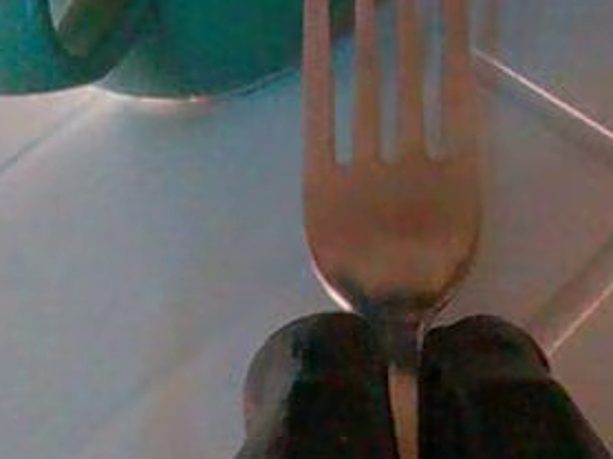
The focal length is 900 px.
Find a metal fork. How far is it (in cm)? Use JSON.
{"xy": [391, 223], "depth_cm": 12.0}
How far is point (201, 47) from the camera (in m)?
0.146
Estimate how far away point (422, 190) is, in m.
0.122
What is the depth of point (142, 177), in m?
0.151
